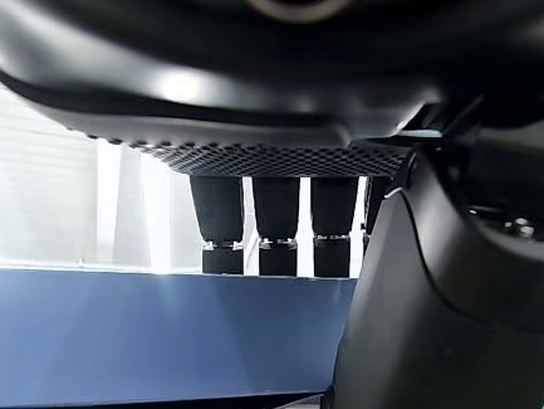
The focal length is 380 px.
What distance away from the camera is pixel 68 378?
92 millimetres

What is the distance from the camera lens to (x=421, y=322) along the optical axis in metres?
0.06

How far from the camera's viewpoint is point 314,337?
9.7 cm

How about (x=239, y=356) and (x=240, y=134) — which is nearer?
(x=240, y=134)

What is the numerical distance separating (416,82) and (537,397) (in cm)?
5.3

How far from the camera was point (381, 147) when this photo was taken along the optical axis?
0.251 ft

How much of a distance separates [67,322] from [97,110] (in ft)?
0.22

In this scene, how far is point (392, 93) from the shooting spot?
55 mm

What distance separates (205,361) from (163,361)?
1.0 centimetres

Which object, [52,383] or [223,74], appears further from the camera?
[52,383]

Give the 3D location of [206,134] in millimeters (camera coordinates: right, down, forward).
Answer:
(-11, -12, 69)

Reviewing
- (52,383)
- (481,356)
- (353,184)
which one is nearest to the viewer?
(481,356)

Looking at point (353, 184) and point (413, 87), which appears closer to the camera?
point (413, 87)

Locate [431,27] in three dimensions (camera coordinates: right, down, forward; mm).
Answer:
(20, -22, 49)

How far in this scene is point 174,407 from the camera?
97 mm

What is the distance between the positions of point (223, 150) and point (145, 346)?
0.06m

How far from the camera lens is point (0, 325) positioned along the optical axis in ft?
0.34

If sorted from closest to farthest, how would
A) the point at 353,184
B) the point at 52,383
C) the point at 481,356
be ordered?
the point at 481,356, the point at 52,383, the point at 353,184

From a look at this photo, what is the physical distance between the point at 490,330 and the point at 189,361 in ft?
0.23

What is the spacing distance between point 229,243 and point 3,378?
0.07m

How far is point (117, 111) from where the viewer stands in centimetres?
6.7

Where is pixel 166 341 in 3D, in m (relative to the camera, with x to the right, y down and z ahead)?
(-0.027, 0.035, 0.098)

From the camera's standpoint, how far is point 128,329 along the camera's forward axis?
10.2cm
